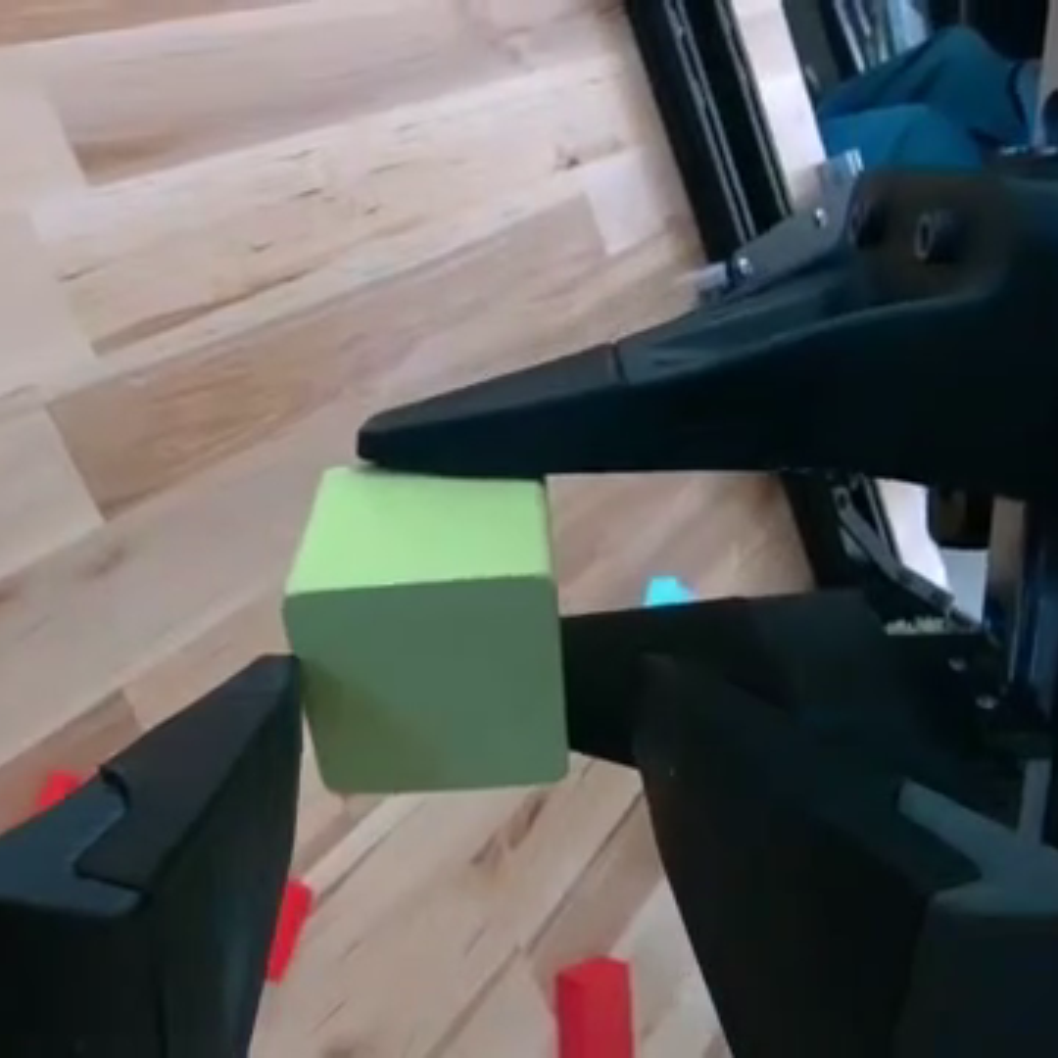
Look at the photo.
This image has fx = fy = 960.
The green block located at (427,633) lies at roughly 11.1 centimeters from the camera.
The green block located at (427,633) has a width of 3.2 centimeters.
